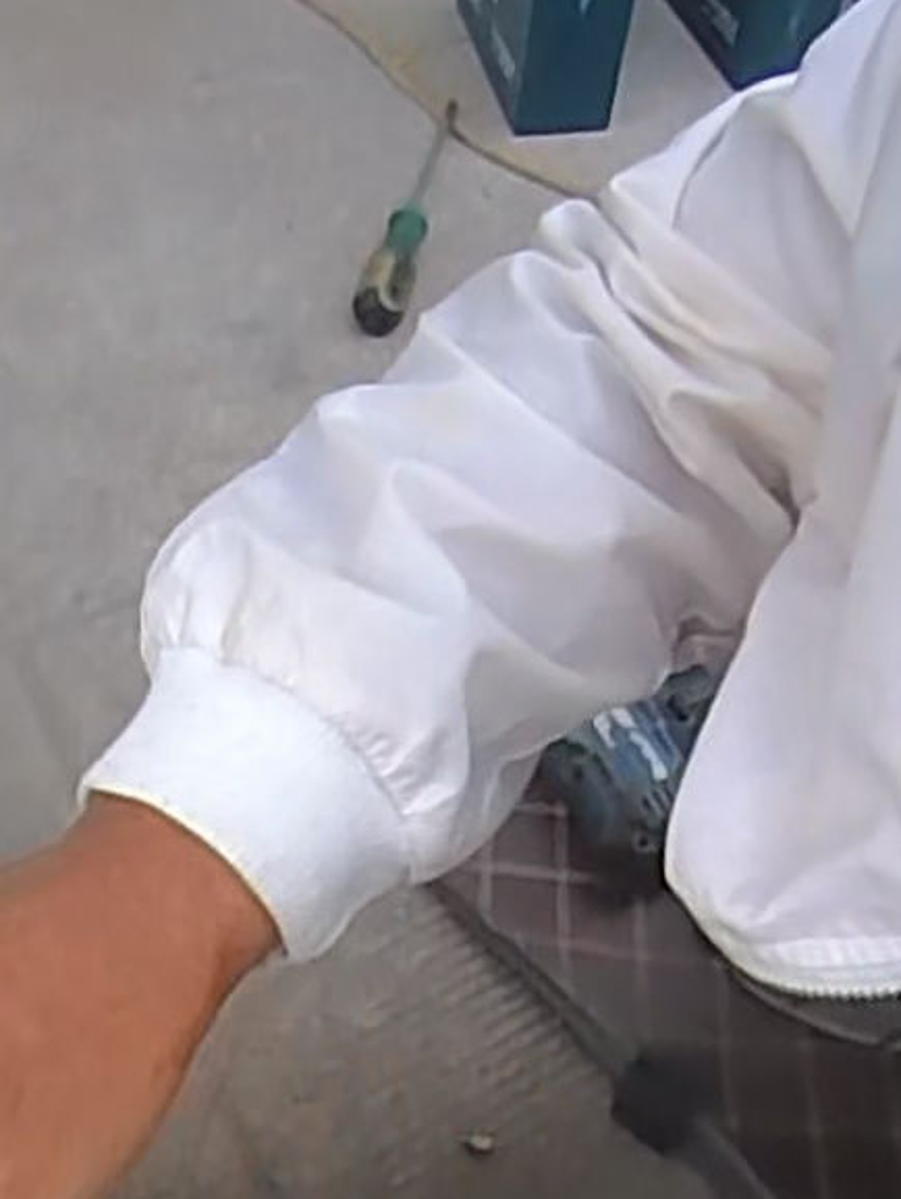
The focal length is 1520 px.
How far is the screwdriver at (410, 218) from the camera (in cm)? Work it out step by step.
Opposite edges: (447, 101), (368, 337)
True size across the line of sight: about 16.8 cm
Apparent size = sqrt((447 - 368)^2 + (337 - 101)^2) = 249 px
Distance = focal length * true size / apparent size = 1520 * 16.8 / 249 = 102.6 cm
